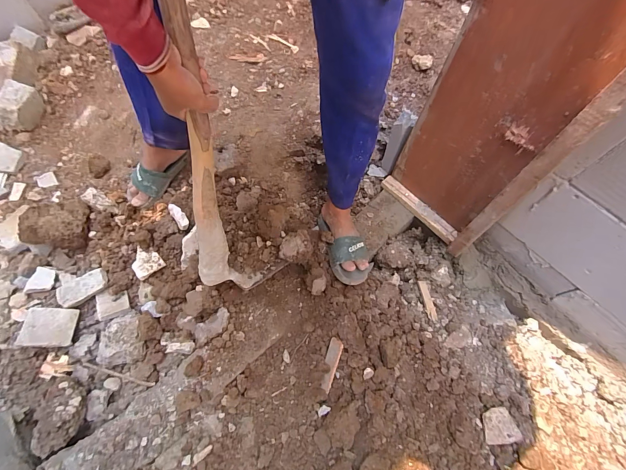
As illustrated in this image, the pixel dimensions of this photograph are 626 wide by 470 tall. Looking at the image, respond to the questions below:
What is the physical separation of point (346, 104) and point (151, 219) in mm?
623

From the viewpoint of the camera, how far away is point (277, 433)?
2.299 ft

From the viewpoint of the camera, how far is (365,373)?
731mm

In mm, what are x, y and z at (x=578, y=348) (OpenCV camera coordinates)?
(719, 306, 810)

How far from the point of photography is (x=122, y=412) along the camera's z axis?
0.738m

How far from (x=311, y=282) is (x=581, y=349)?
751 mm

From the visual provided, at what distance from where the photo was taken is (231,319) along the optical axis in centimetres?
78.7

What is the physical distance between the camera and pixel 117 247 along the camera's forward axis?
2.849ft

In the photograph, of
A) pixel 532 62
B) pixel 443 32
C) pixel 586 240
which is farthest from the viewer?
pixel 443 32

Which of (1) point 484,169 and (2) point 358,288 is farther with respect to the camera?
(2) point 358,288

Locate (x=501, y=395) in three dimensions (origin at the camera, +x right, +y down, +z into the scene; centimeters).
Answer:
(46.9, 39.8, 74.8)

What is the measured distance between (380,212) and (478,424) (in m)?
0.617

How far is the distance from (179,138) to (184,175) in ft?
0.511

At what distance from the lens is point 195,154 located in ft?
1.803

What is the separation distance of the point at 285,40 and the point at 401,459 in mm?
1321

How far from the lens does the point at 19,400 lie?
71.1 centimetres

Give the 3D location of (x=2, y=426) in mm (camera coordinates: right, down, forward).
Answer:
(-655, 405, 663)

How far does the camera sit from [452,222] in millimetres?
920

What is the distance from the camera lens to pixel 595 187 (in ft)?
1.914

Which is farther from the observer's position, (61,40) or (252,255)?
(61,40)

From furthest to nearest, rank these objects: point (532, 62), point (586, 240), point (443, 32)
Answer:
point (443, 32), point (586, 240), point (532, 62)

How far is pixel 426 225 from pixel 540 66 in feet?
1.718

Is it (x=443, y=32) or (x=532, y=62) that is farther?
(x=443, y=32)
